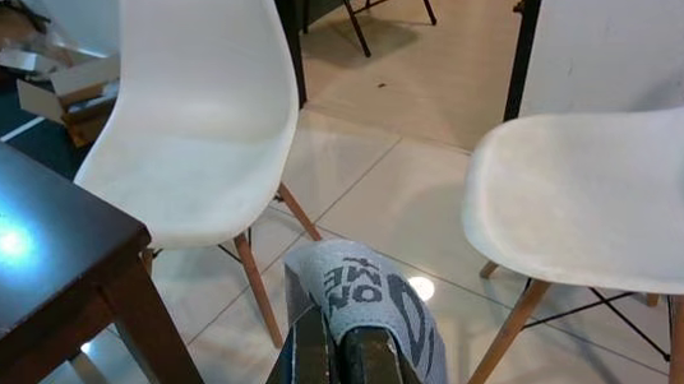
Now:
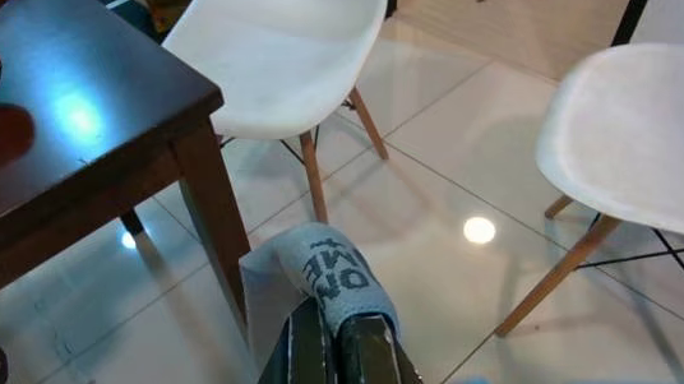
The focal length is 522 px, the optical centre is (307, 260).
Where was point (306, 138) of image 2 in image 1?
[240, 237]
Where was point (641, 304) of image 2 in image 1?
[586, 349]
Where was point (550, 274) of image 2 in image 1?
[500, 336]
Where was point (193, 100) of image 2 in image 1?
[118, 241]
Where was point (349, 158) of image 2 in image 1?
[284, 247]
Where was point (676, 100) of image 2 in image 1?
[575, 160]
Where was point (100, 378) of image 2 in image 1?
out of view
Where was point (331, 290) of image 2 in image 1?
on the gripper
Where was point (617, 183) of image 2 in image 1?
[542, 245]
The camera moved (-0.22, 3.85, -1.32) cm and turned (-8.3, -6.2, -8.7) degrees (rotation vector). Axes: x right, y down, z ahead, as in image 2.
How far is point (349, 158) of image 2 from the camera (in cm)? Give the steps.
Same point in image 1: (284, 247)
Lens distortion: small
Corrected for the turn = (284, 247) rotated by (8.3, 6.2, 8.7) degrees = (349, 172)
Shift in y = 172 - 158 = 14 px
Pixels from centre = 172 - 260 = -88 px
Depth = (focal length × move down - pixels from centre × move ahead) / shift = (522 × 3.85 - (-88) × (-1.32)) / 14 = (2009.7 - 116.16) / 14 = 1893.54 / 14 = 135.3 cm
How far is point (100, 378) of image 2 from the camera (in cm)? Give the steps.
Same point in image 1: out of view, so can't triangulate
Estimated depth ≈ 105.7 cm
